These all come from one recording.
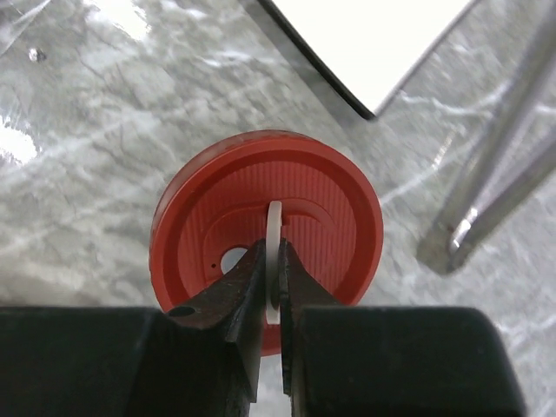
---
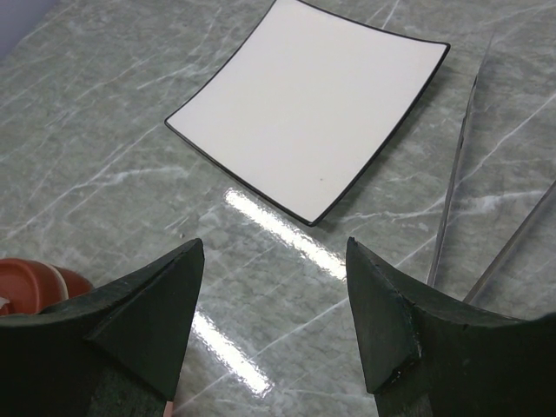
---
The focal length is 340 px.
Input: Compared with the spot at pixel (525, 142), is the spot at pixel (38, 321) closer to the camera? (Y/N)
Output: Y.
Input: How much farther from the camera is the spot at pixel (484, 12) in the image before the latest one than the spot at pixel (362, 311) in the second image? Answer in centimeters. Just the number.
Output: 8.5
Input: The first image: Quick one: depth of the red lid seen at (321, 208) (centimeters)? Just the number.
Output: 16.6
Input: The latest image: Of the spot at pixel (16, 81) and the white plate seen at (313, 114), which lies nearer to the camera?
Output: white plate seen at (313, 114)
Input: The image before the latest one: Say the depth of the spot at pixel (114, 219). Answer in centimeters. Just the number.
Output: 16.1
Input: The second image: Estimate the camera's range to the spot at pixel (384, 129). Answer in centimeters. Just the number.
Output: 31.0
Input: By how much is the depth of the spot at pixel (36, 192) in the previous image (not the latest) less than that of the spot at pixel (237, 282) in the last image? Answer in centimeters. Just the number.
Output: 16.7
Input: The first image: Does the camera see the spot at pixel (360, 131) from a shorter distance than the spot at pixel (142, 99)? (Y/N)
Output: N.
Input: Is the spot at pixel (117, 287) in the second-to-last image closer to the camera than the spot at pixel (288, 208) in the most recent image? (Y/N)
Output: Y.
